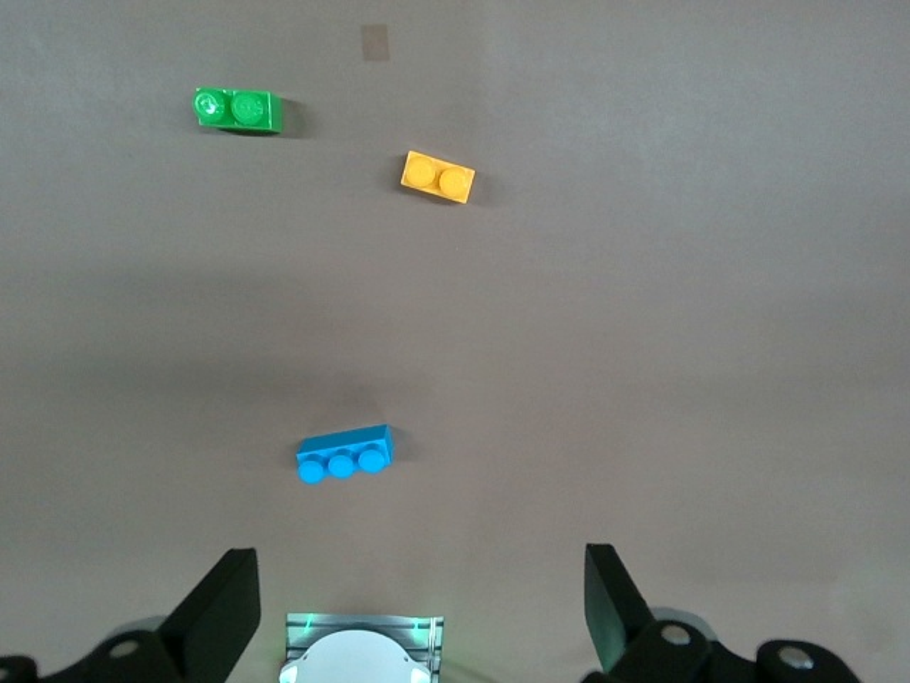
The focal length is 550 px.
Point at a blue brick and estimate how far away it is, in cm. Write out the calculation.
Location: (343, 454)
Opposite edges: (297, 463), (393, 446)
Apparent size = √((393 - 297)² + (463 - 446)²) = 97 px
True size ≈ 10.1 cm
Depth = focal length · true size / apparent size = 550 · 10.1 / 97 = 57.3 cm
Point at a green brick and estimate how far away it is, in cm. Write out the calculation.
Location: (229, 110)
Opposite edges: (237, 128), (240, 90)
Apparent size = √((240 - 237)² + (128 - 90)²) = 38 px
True size ≈ 3.1 cm
Depth = focal length · true size / apparent size = 550 · 3.1 / 38 = 44.9 cm
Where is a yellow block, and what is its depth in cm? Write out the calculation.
Location: (428, 174)
Opposite edges: (405, 167), (469, 187)
Apparent size = √((469 - 405)² + (187 - 167)²) = 67 px
True size ≈ 6.0 cm
Depth = focal length · true size / apparent size = 550 · 6.0 / 67 = 49.3 cm
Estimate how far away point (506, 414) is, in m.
0.615
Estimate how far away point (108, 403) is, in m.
0.587
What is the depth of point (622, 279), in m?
0.576
